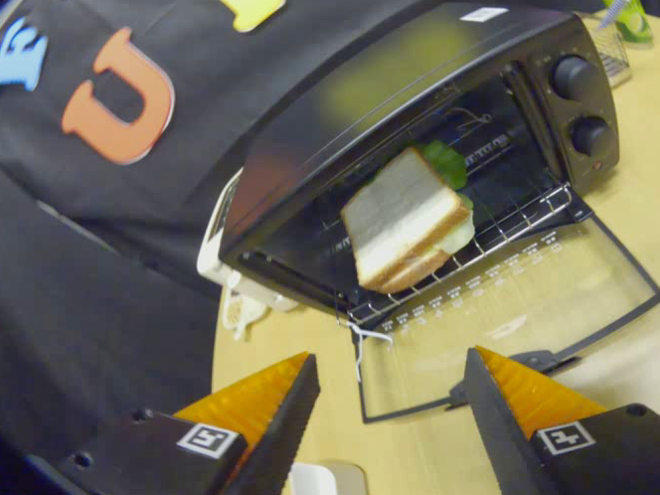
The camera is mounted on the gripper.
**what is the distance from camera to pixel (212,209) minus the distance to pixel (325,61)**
20.6 centimetres

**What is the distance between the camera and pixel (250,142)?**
61.0 centimetres

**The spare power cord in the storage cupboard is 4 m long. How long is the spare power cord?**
4 m

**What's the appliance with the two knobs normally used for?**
Toasting or heating food

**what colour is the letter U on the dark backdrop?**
Orange

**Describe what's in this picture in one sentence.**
A two-fingered gripper faces an open black toaster oven with a sandwich on its rack, set on a light yellowish surface with dark fabric and colourful letters behind.

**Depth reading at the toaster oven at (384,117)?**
17.8 centimetres

